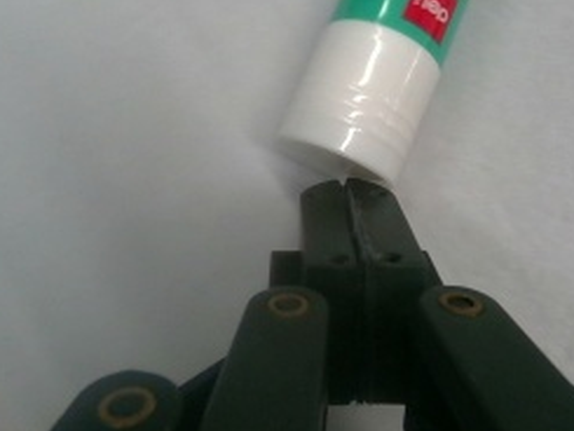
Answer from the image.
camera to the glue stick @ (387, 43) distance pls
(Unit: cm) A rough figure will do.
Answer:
10 cm
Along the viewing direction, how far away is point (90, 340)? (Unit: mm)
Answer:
119 mm
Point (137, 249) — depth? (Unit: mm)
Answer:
120 mm
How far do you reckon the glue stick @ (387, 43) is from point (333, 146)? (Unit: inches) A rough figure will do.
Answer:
1 in
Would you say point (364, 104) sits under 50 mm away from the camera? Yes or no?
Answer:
no
